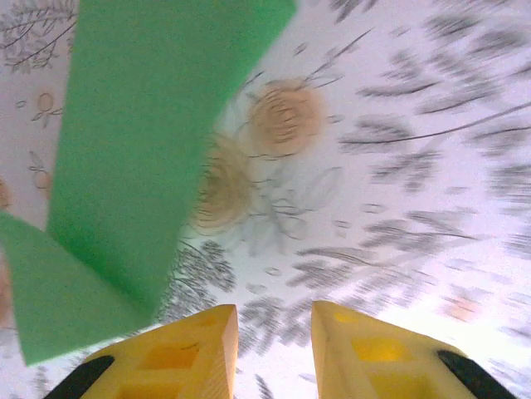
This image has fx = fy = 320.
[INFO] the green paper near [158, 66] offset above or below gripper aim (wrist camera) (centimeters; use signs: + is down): -6.3
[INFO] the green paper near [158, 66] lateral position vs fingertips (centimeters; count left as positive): 4.8
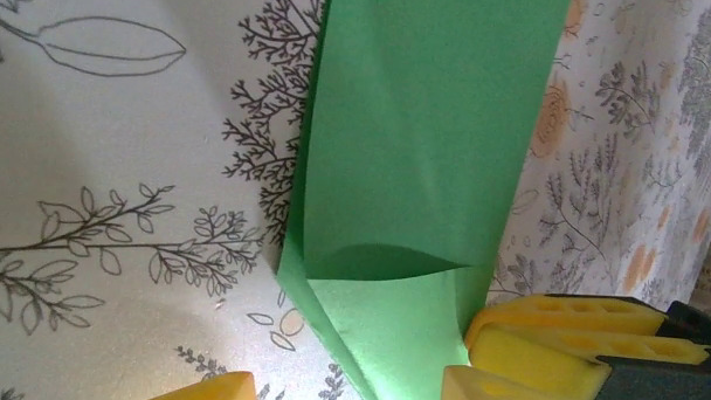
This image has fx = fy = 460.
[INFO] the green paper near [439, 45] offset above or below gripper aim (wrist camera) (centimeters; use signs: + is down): -6.2
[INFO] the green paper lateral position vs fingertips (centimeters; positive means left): -2.3
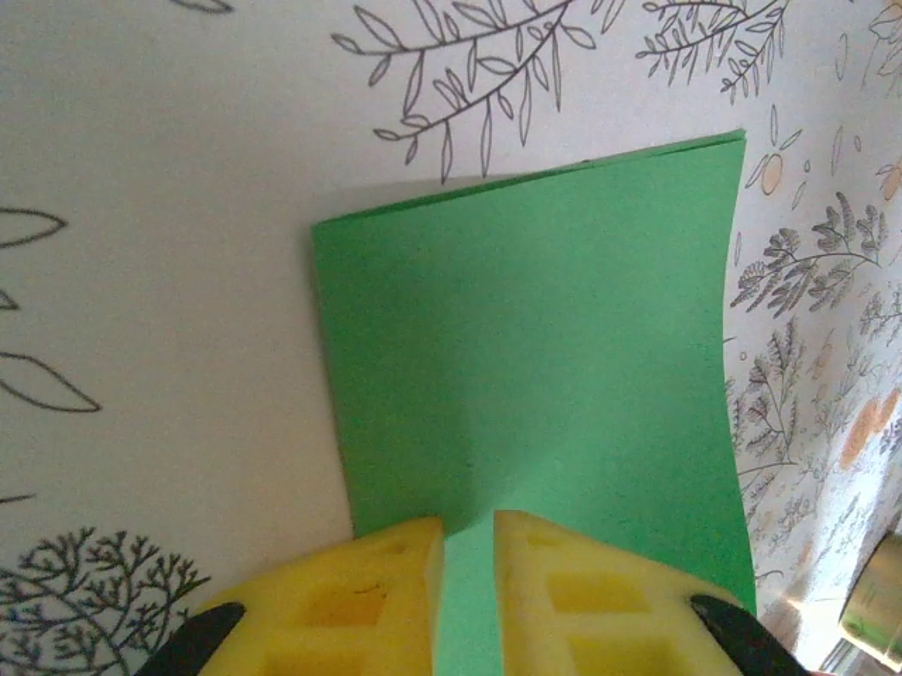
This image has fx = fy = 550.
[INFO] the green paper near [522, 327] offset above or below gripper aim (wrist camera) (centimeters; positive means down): -3.5
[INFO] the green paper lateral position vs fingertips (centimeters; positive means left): -0.9
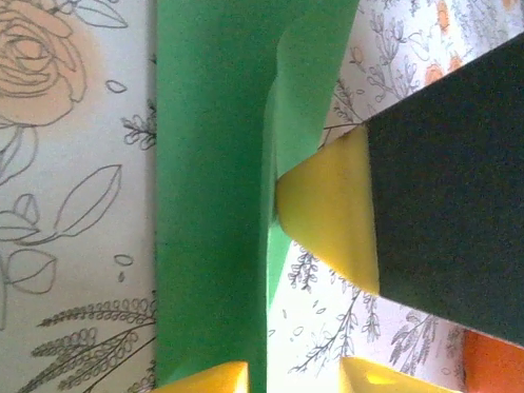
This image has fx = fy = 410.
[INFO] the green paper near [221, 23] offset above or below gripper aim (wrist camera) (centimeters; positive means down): -7.4
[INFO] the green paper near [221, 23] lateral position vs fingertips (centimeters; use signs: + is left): 2.1
